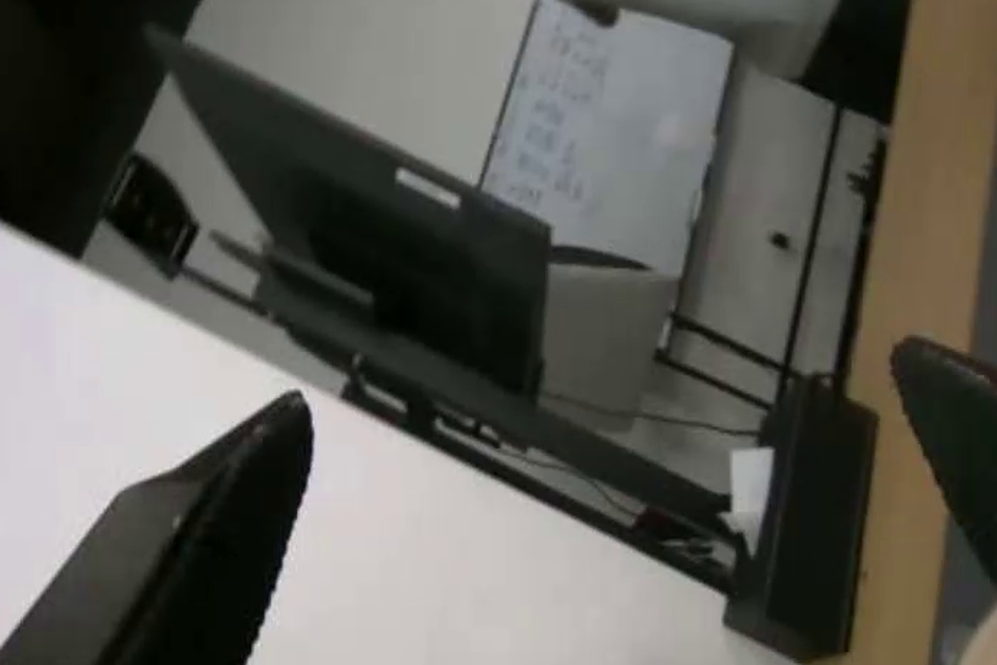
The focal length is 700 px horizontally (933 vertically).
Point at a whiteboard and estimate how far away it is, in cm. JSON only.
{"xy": [609, 117], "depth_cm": 297.7}
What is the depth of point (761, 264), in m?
3.149
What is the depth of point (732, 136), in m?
3.253
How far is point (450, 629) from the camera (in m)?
0.788
